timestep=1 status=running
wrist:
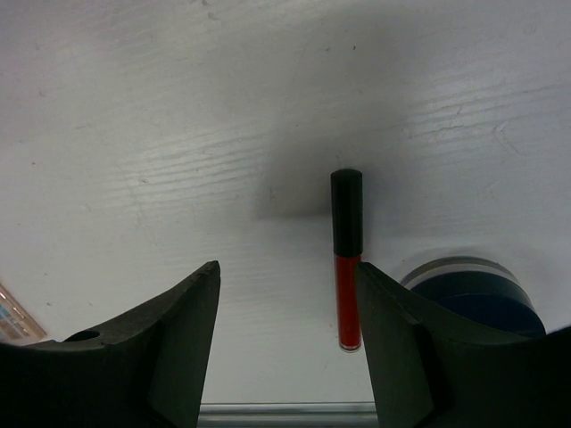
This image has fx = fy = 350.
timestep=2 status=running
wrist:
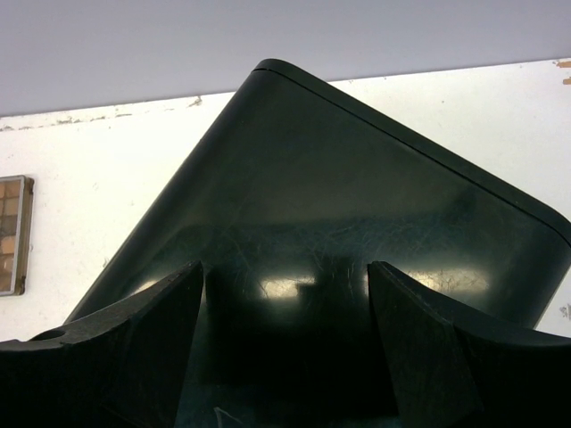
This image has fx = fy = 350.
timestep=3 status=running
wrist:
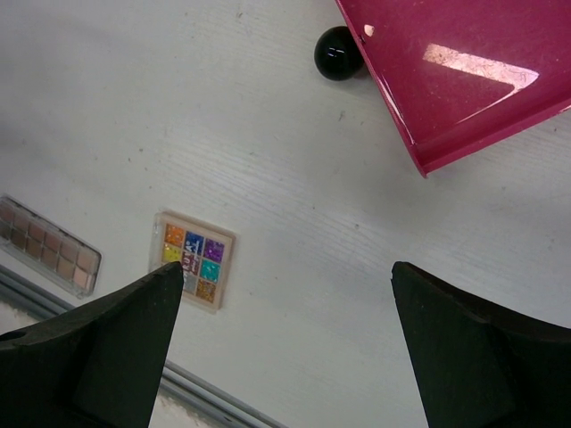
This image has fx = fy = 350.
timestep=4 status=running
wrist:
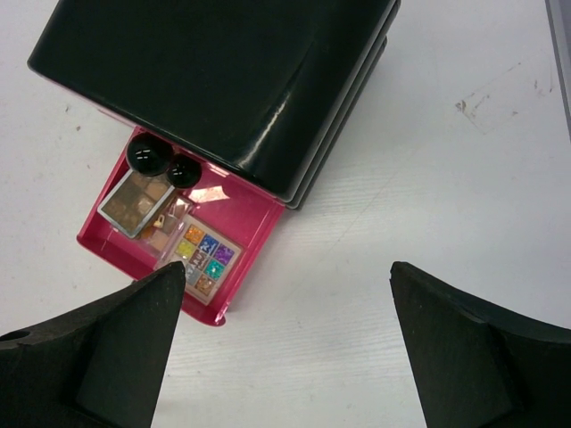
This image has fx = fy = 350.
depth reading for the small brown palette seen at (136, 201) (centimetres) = 35.6
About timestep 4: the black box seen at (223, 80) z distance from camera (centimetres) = 20.3
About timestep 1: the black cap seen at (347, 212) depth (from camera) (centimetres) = 15.0
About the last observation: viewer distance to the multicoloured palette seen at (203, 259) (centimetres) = 36.7
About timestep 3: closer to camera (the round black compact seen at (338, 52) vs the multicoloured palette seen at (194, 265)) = round black compact
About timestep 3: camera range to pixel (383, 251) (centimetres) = 25.0
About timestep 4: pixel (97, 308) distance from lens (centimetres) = 9.4
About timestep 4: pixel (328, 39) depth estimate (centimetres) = 20.5
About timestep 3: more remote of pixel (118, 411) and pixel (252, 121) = pixel (252, 121)
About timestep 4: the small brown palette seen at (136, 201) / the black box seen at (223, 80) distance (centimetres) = 20.3
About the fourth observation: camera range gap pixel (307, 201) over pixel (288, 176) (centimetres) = 16.4
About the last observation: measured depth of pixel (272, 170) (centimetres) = 20.6
